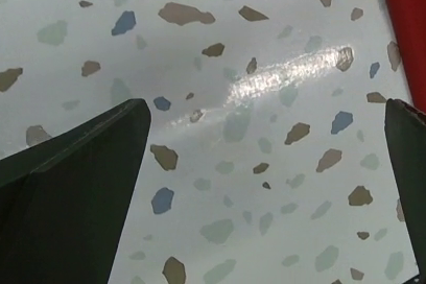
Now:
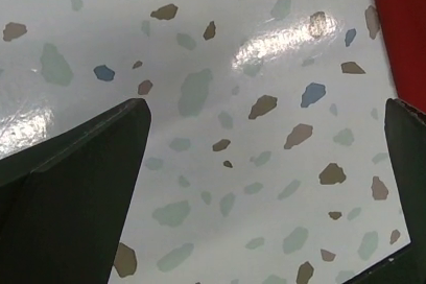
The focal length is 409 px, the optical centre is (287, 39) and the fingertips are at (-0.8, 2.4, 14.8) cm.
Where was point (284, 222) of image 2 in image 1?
[317, 240]
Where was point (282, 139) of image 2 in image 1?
[314, 163]
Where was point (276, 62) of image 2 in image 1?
[309, 92]
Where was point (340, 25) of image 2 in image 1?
[365, 59]
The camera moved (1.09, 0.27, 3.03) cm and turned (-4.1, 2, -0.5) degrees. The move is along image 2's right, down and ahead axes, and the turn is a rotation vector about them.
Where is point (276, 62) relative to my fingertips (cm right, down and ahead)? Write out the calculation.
In image 1: (309, 92)
Lens distortion: small
With the camera's turn undone = (309, 92) rotated by (4.1, -2, 0.5) degrees = (294, 63)
Shift in x = 294 - 276 = 18 px
Pixels from centre = 294 - 287 = 7 px
Depth = (focal length · move right - pixels from centre · move ahead) / shift = (409 · 1.09 - 7 · 3.03) / 18 = (445.81 - 21.21) / 18 = 424.6 / 18 = 23.6 cm
Right of the camera = (x - centre x) · depth / focal length = (276 - 287) · 23.6 / 409 = -0.6 cm
Down from the camera = (y - centre y) · depth / focal length = (62 - 39) · 23.6 / 409 = 1.3 cm
From the fingertips = (right, down, depth) - fingertips = (-0.6, 1.3, 23.6) - (-0.8, 2.4, 14.8) = (0.2, -1.1, 8.8) cm
Between the fingers? no
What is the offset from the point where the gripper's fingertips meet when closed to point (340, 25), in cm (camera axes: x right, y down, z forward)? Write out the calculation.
In image 1: (365, 59)
Lens distortion: small
With the camera's turn undone = (365, 59) rotated by (4.1, -2, 0.5) degrees = (350, 30)
Shift in x = 350 - 340 = 10 px
Pixels from centre = 350 - 287 = 63 px
Depth = (focal length · move right - pixels from centre · move ahead) / shift = (409 · 1.09 - 63 · 3.03) / 10 = (445.81 - 190.89) / 10 = 254.92 / 10 = 25.5 cm
Right of the camera = (x - centre x) · depth / focal length = (340 - 287) · 25.5 / 409 = 3.3 cm
Down from the camera = (y - centre y) · depth / focal length = (25 - 39) · 25.5 / 409 = -0.9 cm
From the fingertips = (right, down, depth) - fingertips = (3.3, -0.9, 25.5) - (-0.8, 2.4, 14.8) = (4.1, -3.3, 10.7) cm
Between the fingers? no
